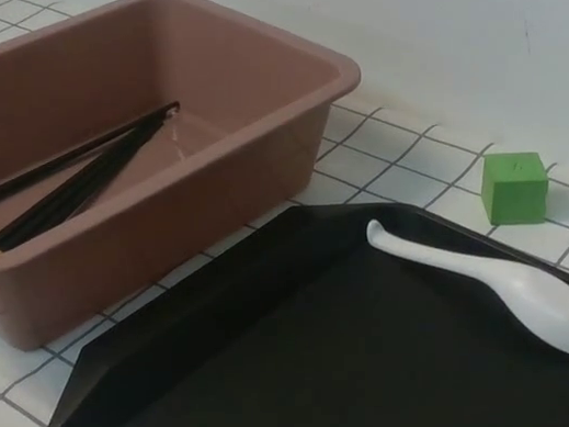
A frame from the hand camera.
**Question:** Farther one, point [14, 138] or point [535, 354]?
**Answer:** That's point [14, 138].

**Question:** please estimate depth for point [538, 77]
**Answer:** Approximately 25.8 in.

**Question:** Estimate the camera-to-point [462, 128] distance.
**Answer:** Roughly 28.1 in.

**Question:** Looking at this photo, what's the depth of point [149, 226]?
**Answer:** I'd say 22.3 in.

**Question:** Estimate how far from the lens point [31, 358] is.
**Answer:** 21.5 in, roughly.

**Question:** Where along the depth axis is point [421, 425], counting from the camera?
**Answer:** Close to 20.2 in.

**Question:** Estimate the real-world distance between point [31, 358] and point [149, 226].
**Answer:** Straight line: 3.8 in.

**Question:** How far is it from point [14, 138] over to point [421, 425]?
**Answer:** 14.3 in or so.

